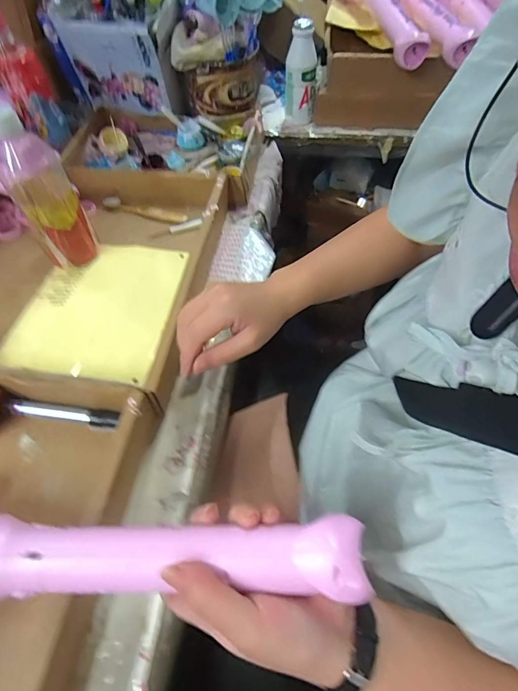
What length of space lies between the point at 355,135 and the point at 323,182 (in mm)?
302

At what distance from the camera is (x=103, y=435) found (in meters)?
0.372

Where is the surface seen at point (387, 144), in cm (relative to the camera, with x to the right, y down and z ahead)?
(22.3, -35.3, 67.8)

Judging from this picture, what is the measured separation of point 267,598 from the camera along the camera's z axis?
0.230m

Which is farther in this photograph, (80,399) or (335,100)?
(335,100)

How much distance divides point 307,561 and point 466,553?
8.7cm

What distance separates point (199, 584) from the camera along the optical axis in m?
0.216

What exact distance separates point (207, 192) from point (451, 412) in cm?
43.5

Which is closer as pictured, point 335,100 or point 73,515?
point 73,515

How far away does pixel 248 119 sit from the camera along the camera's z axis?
61.5cm

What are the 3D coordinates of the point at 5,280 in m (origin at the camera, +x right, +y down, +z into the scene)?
(-0.333, -0.085, 0.494)

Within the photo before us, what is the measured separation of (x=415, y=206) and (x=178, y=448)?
0.946ft

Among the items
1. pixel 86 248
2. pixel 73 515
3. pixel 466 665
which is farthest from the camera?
pixel 86 248

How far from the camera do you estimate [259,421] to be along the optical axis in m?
0.482

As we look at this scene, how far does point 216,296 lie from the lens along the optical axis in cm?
34.2

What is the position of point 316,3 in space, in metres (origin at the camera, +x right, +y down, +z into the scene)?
(0.115, -0.695, 0.775)

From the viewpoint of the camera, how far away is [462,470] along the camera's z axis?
9.30 inches

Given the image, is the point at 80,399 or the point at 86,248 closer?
the point at 80,399

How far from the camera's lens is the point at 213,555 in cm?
23.5

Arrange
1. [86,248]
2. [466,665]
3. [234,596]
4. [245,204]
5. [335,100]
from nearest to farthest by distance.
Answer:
[234,596]
[466,665]
[86,248]
[245,204]
[335,100]

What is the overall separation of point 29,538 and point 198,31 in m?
0.685

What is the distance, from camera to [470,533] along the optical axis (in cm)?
21.8

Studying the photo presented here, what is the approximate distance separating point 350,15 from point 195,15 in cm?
33.7
